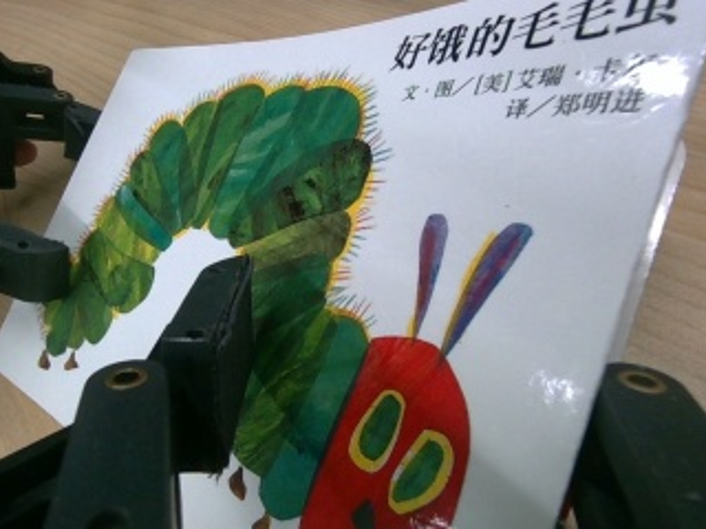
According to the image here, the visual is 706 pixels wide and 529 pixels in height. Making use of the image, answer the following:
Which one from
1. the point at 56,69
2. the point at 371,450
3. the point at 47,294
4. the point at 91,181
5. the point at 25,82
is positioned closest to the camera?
the point at 371,450

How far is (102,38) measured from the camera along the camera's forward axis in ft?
0.92

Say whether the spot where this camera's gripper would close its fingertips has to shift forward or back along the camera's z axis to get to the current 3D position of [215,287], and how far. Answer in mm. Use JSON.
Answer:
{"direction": "back", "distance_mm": 31}

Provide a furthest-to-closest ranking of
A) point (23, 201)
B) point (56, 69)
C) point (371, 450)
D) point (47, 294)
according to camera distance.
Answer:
point (56, 69) → point (23, 201) → point (47, 294) → point (371, 450)

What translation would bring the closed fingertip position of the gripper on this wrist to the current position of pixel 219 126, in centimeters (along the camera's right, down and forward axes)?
(-3.8, -5.0, 2.7)

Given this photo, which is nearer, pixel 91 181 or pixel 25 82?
pixel 91 181

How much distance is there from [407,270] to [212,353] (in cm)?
3.8

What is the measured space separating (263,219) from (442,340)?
58mm

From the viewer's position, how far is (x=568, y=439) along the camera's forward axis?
68mm

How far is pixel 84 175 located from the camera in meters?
0.17

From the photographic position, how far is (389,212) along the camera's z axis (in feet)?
0.30

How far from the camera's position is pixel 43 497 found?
0.188 feet

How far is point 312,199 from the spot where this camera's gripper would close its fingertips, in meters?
0.03

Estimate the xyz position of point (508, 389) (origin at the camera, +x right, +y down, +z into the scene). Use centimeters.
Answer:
(2.3, 1.9, 7.4)

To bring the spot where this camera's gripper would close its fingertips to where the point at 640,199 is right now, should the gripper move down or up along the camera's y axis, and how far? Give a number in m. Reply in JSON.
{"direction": "up", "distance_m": 0.018}

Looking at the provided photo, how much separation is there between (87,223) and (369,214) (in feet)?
0.39

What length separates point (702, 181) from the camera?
140 mm

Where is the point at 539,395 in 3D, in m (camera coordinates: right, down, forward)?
(0.027, 0.019, 0.072)

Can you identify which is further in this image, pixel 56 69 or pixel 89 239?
pixel 56 69

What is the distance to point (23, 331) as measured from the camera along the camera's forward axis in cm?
16.5

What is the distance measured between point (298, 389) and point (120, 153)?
0.12 meters

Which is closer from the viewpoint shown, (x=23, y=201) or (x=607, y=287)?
(x=607, y=287)

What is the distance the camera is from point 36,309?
16.4 cm

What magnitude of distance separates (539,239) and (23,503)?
8.2 cm

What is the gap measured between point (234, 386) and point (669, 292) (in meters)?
0.11

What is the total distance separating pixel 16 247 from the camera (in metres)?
0.14

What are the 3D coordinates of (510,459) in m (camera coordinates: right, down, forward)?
(0.022, 0.028, 0.071)
